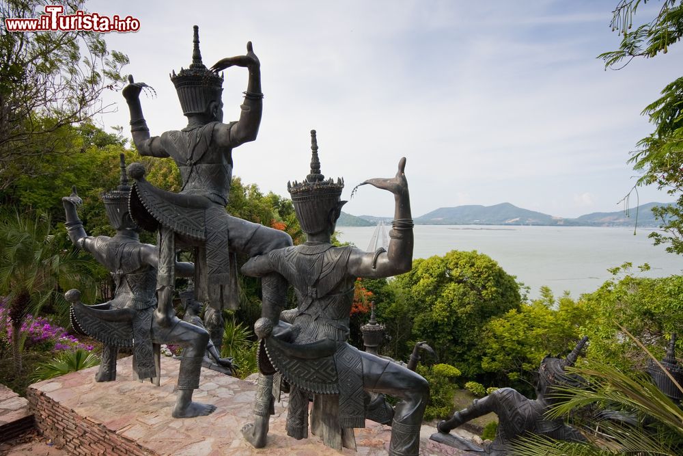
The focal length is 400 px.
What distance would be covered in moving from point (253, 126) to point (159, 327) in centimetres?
259

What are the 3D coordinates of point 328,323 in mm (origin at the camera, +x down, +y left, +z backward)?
(810, 113, -3393)

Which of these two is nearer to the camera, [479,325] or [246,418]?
[246,418]

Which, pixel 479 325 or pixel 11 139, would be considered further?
pixel 479 325

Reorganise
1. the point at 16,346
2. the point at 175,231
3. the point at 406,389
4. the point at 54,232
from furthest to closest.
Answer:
1. the point at 54,232
2. the point at 16,346
3. the point at 175,231
4. the point at 406,389

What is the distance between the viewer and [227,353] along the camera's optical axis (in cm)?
886

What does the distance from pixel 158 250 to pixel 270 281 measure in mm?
1617

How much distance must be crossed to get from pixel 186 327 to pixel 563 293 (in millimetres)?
11457

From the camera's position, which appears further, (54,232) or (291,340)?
(54,232)

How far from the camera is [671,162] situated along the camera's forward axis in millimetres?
5363

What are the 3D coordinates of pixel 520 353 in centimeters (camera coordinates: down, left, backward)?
(351, -500, -1118)

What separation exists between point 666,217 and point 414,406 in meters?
6.60

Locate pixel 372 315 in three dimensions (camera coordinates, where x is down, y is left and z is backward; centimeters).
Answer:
(118, -42, -541)

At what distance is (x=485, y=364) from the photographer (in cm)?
1166

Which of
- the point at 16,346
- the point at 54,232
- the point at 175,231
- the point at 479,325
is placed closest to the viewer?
the point at 175,231

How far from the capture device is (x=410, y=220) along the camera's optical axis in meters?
2.85

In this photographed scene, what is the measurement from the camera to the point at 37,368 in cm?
740

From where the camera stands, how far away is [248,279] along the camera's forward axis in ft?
40.5

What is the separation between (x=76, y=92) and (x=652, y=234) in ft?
39.3

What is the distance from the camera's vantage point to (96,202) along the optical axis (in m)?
11.2

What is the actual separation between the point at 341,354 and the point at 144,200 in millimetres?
2387

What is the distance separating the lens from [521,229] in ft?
113

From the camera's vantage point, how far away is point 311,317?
3.46 meters
